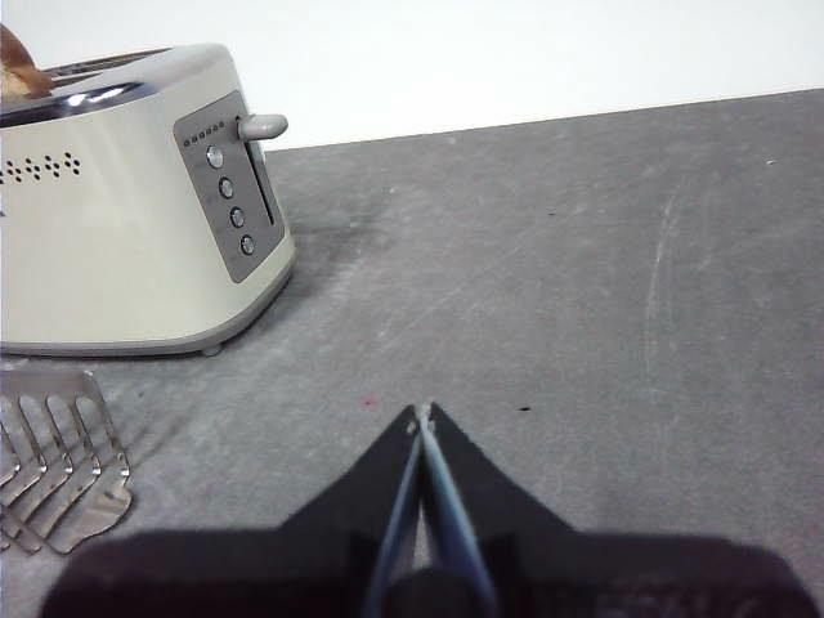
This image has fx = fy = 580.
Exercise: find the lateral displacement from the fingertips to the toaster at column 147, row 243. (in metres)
0.164 m left
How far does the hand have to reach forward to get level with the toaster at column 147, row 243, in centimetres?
23.4 cm
